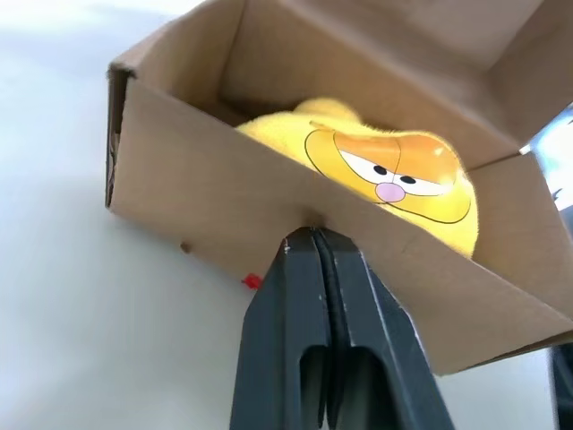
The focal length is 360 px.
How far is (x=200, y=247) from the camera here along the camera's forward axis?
120mm

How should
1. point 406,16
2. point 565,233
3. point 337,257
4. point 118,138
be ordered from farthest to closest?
point 406,16 > point 565,233 > point 118,138 > point 337,257

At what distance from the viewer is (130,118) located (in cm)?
8.6

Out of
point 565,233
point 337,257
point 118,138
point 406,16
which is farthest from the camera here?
point 406,16

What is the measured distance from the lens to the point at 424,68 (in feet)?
0.60

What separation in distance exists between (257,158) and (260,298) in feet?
0.12

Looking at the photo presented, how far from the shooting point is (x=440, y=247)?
0.09 m

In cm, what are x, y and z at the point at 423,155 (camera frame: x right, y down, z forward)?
(5.4, -2.4, 13.7)

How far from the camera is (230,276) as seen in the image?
0.12m

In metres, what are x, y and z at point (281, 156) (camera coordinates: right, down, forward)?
(-0.001, -0.014, 0.084)

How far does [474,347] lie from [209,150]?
10.6 cm

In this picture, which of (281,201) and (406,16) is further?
(406,16)

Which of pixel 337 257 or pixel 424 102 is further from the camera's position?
pixel 424 102

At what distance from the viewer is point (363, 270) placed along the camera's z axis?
0.231 feet

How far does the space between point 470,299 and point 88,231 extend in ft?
0.40

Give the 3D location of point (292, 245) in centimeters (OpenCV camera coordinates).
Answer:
(0.2, 0.6, 7.8)

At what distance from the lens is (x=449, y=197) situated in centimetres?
12.5

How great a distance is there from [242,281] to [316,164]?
0.162 ft

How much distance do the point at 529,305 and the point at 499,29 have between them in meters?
0.17

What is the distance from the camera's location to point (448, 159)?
13.8cm

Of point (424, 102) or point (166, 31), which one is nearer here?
point (166, 31)

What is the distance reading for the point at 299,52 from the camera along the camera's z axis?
0.560 ft

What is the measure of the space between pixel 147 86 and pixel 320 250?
2.10 inches
